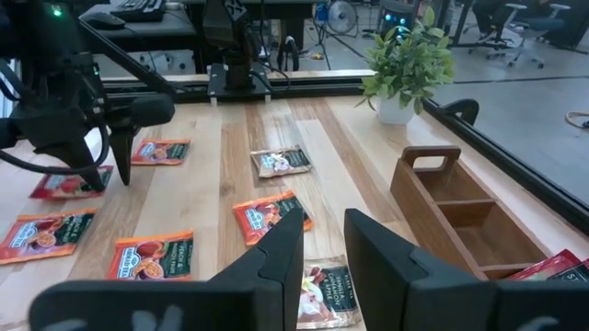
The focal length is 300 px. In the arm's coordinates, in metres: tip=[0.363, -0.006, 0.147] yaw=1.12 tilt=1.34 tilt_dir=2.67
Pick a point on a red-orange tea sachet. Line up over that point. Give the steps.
Red-orange tea sachet: pixel (43, 235)
Going straight down, the gripper lands: below the picture
Error right in the picture ≈ -0.258 m
Error up in the picture ≈ 0.133 m
Picture right, in the arm's axes = (cos(yaw), sin(yaw)) = (cos(1.12), sin(1.12)) = (0.436, 0.900)
Picture up, in the arm's axes = (-sin(yaw), cos(yaw)) = (-0.900, 0.436)
Move = error right × picture right + error up × picture up = -0.258 × (0.436, 0.900) + 0.133 × (-0.900, 0.436) = (-0.232, -0.174) m
New position = tip + move = (0.363, -0.006) + (-0.232, -0.174) = (0.131, -0.180) m
Length of the move = √((-0.232)² + (-0.174)²) = 0.290 m
Lined up before the move (within 0.02 m)? 0.290 ≥ 0.02, so no
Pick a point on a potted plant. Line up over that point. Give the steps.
Potted plant: pixel (409, 60)
Going straight down, the gripper lands: below the picture
Error right in the picture ≈ 0.168 m
Error up in the picture ≈ 0.389 m
Picture right, in the arm's axes = (cos(yaw), sin(yaw)) = (cos(1.12), sin(1.12)) = (0.436, 0.900)
Picture up, in the arm's axes = (-sin(yaw), cos(yaw)) = (-0.900, 0.436)
Move = error right × picture right + error up × picture up = 0.168 × (0.436, 0.900) + 0.389 × (-0.900, 0.436) = (-0.277, 0.321) m
New position = tip + move = (0.363, -0.006) + (-0.277, 0.321) = (0.086, 0.315) m
Length of the move = √((-0.277)² + 0.321²) = 0.424 m
Lined up before the move (within 0.02 m)? 0.424 ≥ 0.02, so no
